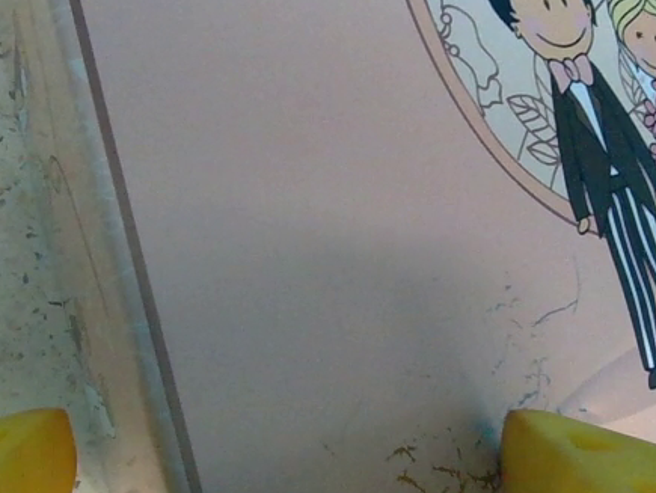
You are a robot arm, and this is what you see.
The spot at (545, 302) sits 11 centimeters from the camera.
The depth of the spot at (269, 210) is 9 centimeters.
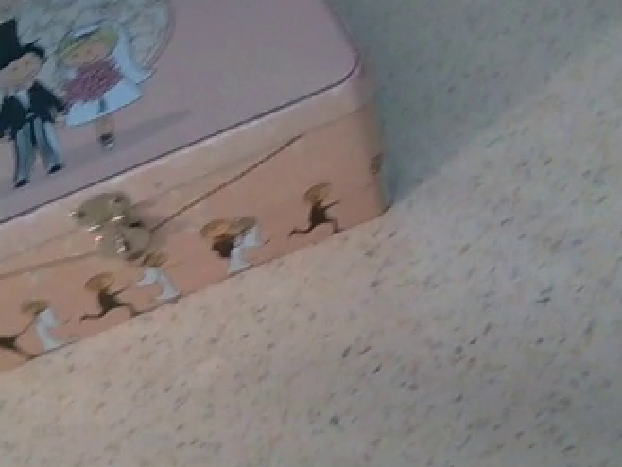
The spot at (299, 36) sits 32 centimeters from the camera.
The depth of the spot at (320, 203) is 34 centimeters.
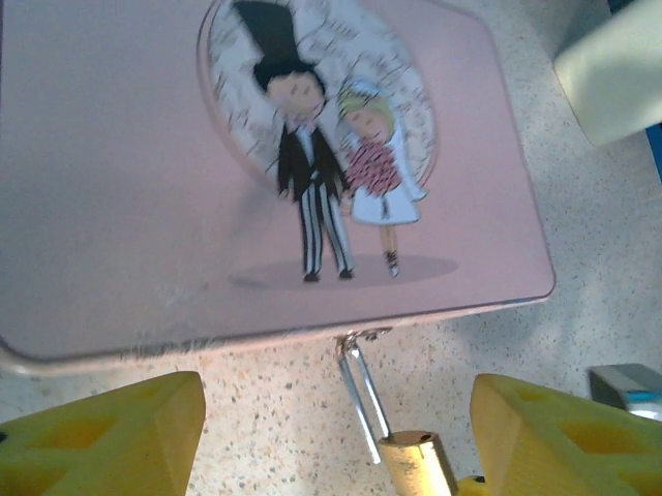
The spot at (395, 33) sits 21 centimeters from the camera.
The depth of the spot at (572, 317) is 36 centimeters.
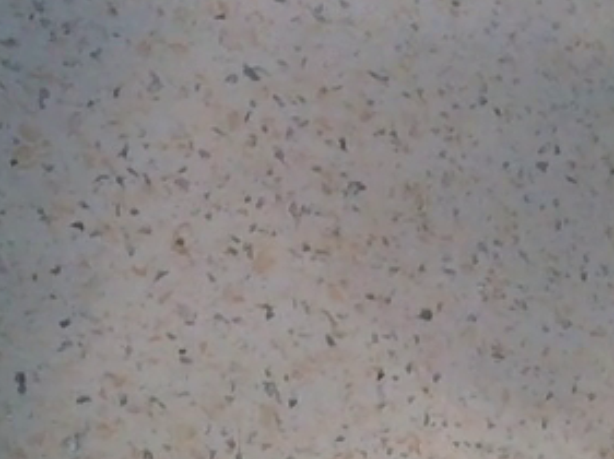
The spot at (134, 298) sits 18 centimeters from the camera.
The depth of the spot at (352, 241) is 21 centimeters.
